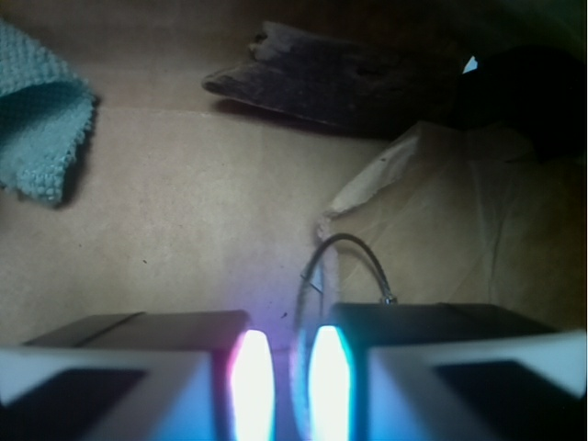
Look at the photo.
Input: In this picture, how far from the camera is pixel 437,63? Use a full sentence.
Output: From where the picture was taken, pixel 437,63 is about 0.077 m away.
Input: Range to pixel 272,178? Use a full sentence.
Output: The estimated depth of pixel 272,178 from the camera is 0.082 m.
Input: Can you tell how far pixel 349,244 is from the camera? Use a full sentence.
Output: The distance from the camera to pixel 349,244 is 0.082 m.
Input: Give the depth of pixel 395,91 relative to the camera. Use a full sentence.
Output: Pixel 395,91 appears at a camera distance of 0.077 m.
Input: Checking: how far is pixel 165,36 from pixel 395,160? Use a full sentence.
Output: The 3D distance between pixel 165,36 and pixel 395,160 comes to 0.065 m.
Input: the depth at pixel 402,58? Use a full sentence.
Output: The z-distance from the camera to pixel 402,58 is 0.073 m.
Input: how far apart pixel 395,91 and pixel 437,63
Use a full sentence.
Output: The straight-line distance between pixel 395,91 and pixel 437,63 is 0.014 m.
